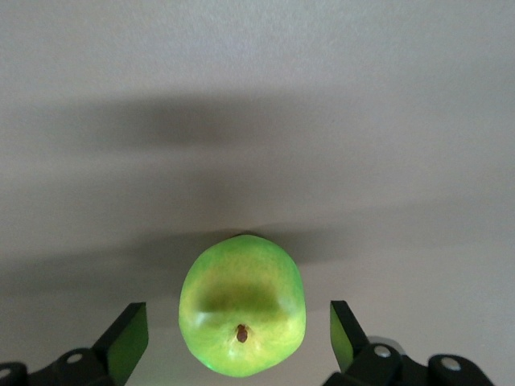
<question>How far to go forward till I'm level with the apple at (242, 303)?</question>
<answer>Approximately 0.009 m.</answer>
